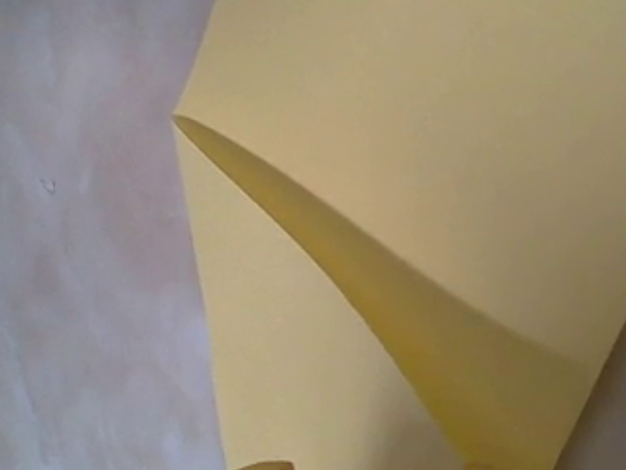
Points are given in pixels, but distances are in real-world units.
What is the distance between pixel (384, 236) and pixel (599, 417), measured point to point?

1.6in

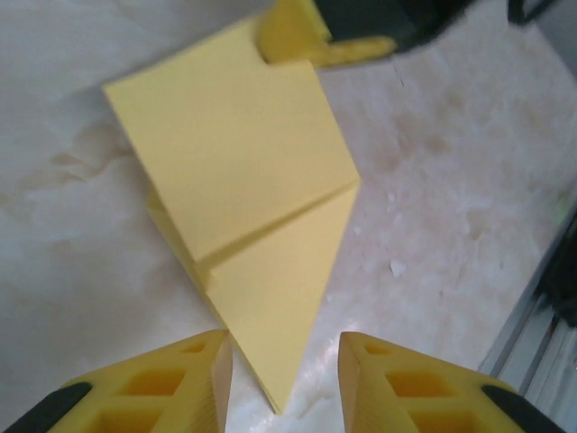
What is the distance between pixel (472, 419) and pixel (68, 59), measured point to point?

9.9in

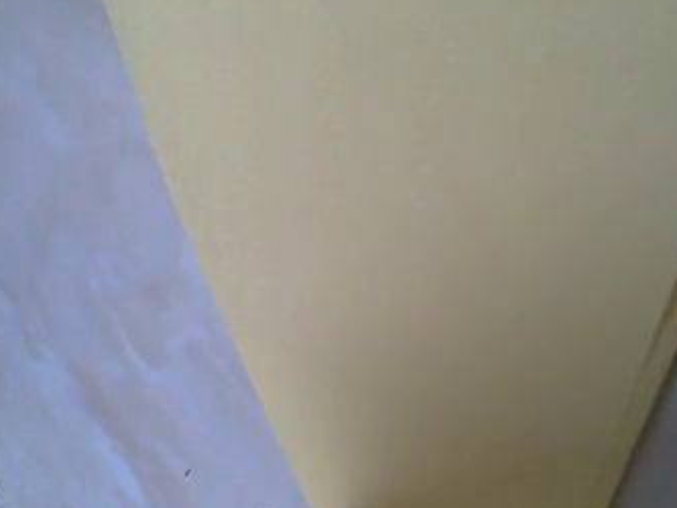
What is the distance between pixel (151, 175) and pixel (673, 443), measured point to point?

2.8in

